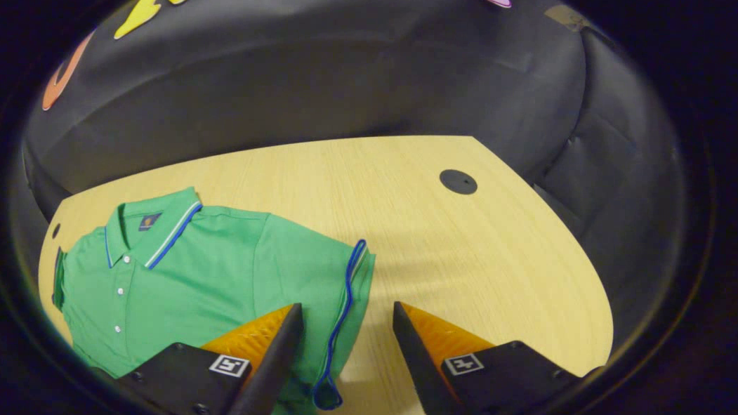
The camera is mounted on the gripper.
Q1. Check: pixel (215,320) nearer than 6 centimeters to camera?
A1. no

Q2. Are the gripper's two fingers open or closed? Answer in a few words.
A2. They are open.

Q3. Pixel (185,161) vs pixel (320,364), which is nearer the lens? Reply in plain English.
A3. Of pixel (185,161) and pixel (320,364), the one in front from the camera's view is pixel (320,364).

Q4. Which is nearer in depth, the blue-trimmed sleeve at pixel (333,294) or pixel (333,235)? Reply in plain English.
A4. In the depth comparison of the blue-trimmed sleeve at pixel (333,294) and pixel (333,235), the closer one is the blue-trimmed sleeve at pixel (333,294).

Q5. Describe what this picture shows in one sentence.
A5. A two-fingered gripper with orange and black fingers reaches toward a green polo shirt with blue and white trim spread on a light wood table, with dark sheeting behind it.

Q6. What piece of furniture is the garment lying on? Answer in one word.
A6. Table

